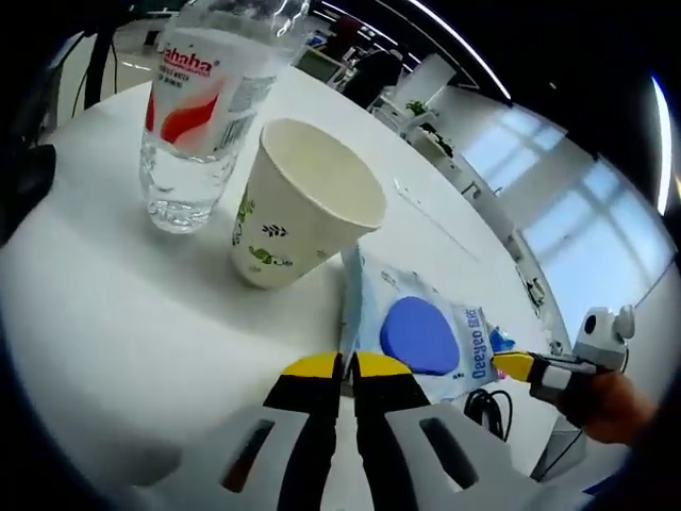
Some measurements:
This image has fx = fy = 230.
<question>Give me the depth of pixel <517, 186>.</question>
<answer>It's about 2.451 m away.</answer>
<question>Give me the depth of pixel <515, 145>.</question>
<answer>It's about 2.627 m away.</answer>
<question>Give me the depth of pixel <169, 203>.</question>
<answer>It's about 0.090 m away.</answer>
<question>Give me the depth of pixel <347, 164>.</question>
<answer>It's about 0.117 m away.</answer>
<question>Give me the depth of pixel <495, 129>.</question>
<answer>It's about 3.099 m away.</answer>
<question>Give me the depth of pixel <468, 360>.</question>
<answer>It's about 0.188 m away.</answer>
